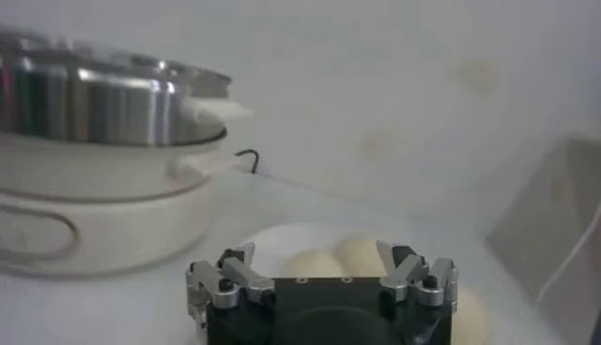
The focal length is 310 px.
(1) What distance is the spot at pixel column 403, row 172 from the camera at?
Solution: I'd say 63.0 centimeters.
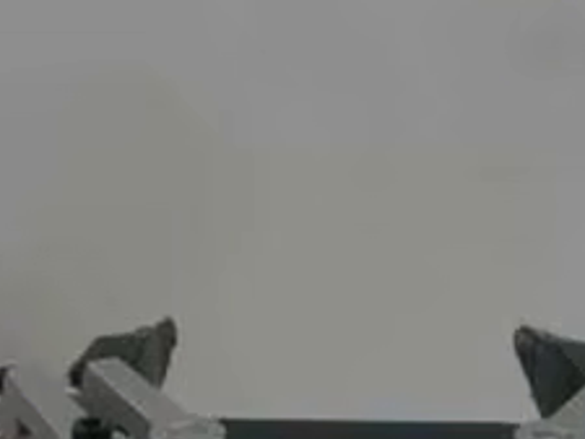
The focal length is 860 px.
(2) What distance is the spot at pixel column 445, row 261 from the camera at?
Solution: I'd say 72.1 centimeters.
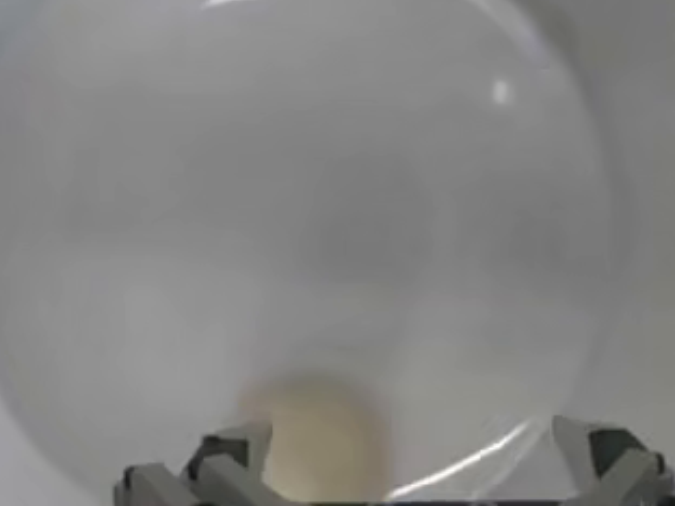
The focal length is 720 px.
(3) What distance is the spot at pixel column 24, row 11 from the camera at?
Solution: I'd say 34.1 centimeters.
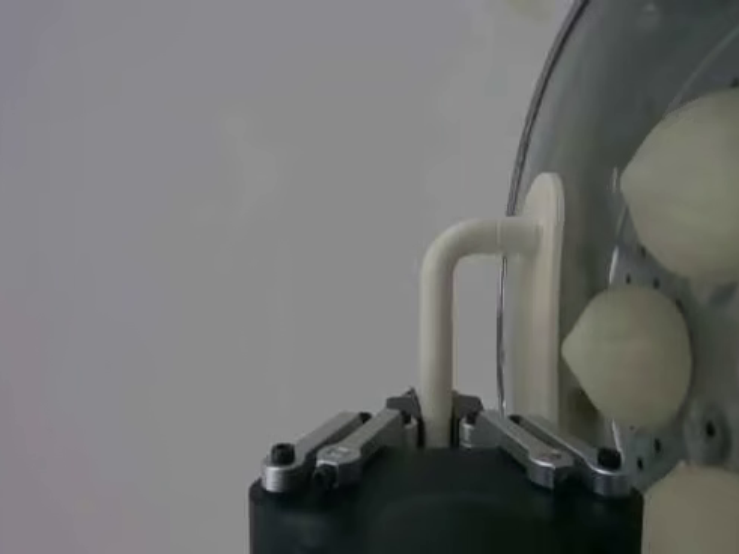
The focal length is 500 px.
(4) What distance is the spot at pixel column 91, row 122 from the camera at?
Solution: I'd say 53.0 centimeters.
